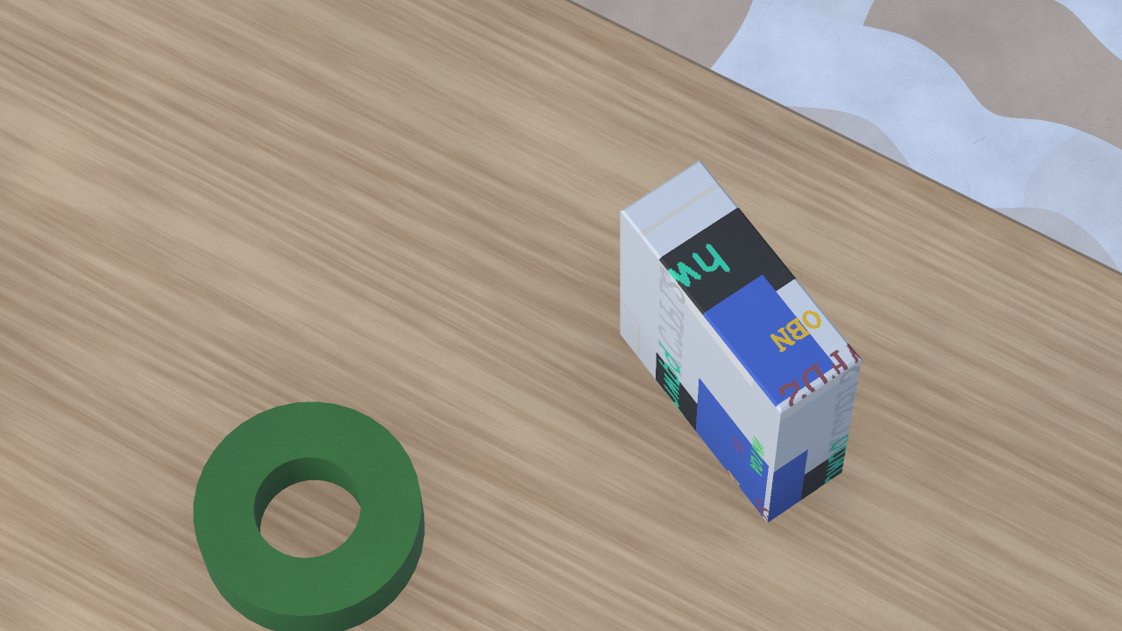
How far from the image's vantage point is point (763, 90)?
1.718 meters

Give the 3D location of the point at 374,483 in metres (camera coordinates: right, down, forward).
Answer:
(-0.056, 0.050, 0.962)

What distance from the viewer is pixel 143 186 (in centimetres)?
102.5

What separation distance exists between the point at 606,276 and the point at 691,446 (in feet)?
0.207

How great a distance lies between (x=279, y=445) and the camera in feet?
3.176

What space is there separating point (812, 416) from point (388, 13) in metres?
0.225

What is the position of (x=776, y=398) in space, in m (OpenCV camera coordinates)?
(0.060, 0.023, 0.895)

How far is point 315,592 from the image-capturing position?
37.35 inches

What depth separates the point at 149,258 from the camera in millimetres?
1015

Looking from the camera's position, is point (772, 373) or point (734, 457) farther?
point (734, 457)

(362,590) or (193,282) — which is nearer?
(362,590)

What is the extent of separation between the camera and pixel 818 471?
96.3cm

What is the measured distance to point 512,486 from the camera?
982mm

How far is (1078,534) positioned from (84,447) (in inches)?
12.00

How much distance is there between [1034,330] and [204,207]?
0.868 feet

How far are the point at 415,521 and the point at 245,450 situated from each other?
0.056m

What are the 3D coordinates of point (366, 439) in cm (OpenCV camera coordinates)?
(-5.8, 3.7, 96.8)

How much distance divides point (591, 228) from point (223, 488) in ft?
0.481

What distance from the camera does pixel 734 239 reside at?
3.003ft

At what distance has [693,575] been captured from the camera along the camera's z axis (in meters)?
0.969
